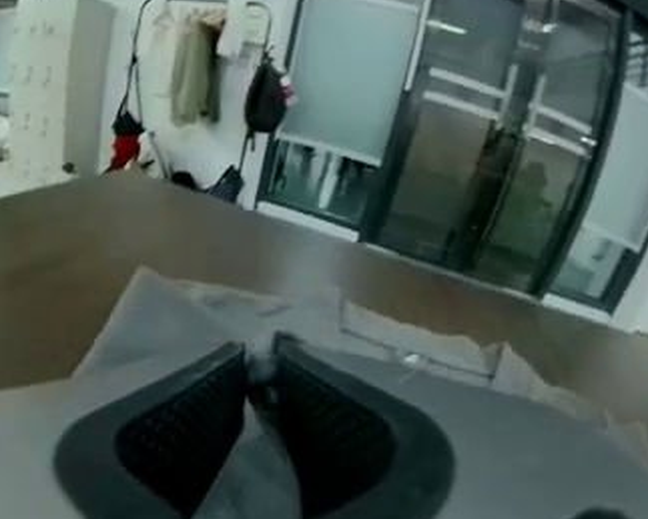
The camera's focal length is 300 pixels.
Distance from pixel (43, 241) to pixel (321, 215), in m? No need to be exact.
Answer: approximately 2.31 m
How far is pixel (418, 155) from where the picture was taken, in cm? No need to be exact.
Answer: approximately 218 cm
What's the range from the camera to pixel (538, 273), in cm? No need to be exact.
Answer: approximately 242 cm
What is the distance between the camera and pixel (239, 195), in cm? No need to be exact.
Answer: approximately 225 cm
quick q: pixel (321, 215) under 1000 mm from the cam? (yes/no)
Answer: no
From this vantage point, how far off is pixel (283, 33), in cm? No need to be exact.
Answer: approximately 173 cm
